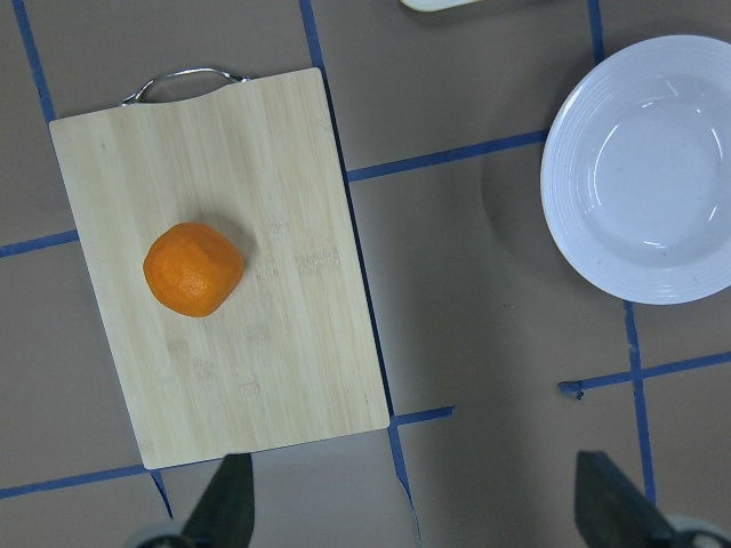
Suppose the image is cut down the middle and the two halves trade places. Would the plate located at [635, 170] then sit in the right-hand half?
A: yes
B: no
B
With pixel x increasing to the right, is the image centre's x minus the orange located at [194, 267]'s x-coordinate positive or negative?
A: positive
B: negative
A
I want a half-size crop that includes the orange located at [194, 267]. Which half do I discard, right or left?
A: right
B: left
A
